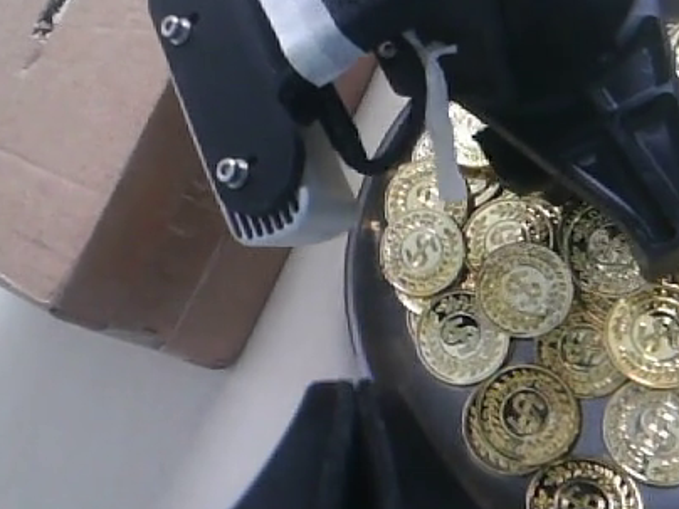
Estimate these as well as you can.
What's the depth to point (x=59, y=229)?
roughly 26.4 centimeters

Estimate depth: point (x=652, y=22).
roughly 19.5 centimeters

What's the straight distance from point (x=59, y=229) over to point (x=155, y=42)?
roughly 6.8 centimeters

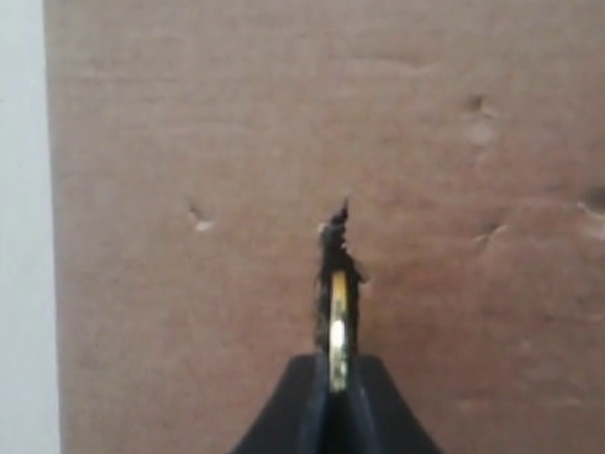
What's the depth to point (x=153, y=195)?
roughly 15.1 centimeters

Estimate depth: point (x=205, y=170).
roughly 14.6 centimeters

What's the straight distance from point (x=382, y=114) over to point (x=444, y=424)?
roughly 6.1 centimeters

